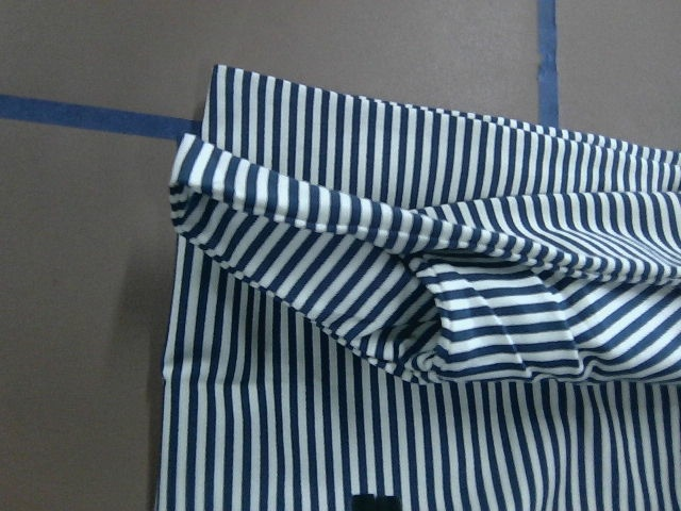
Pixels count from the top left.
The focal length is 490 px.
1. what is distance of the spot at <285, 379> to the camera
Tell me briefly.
Roughly 19.6 cm.
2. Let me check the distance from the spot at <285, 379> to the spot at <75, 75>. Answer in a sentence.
That's roughly 15.4 cm.
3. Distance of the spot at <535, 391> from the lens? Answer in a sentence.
It's about 21.0 cm away.
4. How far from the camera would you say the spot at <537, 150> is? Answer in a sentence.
That's 22.5 cm.
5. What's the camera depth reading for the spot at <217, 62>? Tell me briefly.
Roughly 21.5 cm from the viewpoint.
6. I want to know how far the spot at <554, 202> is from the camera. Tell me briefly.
About 21.7 cm from the camera.
